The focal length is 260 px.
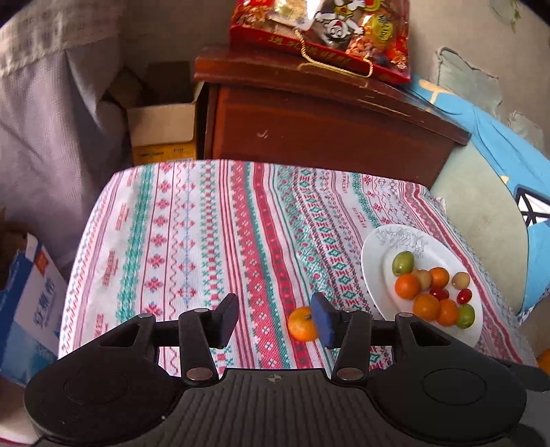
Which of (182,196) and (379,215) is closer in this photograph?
(182,196)

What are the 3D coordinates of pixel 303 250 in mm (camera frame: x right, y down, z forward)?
(32, 15, 299)

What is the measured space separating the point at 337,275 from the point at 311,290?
39 millimetres

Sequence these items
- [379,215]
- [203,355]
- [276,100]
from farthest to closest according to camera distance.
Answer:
[379,215], [276,100], [203,355]

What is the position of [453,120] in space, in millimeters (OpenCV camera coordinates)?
(372, -247, 402)

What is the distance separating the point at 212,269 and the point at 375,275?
0.18 meters

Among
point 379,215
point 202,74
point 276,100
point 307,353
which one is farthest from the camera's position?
point 379,215

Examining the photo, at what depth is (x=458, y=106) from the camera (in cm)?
39.8

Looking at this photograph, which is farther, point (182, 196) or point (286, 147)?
point (286, 147)

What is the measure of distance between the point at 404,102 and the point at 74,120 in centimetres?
51.2

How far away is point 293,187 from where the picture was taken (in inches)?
14.85

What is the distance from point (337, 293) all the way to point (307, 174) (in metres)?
0.19

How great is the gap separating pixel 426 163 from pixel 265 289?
411 mm

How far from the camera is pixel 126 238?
253 mm

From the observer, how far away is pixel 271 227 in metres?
0.31

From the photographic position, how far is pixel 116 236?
0.818ft

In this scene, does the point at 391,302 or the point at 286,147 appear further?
the point at 286,147

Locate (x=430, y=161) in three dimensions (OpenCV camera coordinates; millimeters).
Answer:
(310, -153, 431)

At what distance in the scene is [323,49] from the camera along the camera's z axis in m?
0.42

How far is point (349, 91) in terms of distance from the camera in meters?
0.29

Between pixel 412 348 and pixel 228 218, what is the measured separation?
0.27 metres

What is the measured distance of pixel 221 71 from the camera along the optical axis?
0.812 feet

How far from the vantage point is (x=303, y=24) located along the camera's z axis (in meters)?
0.37
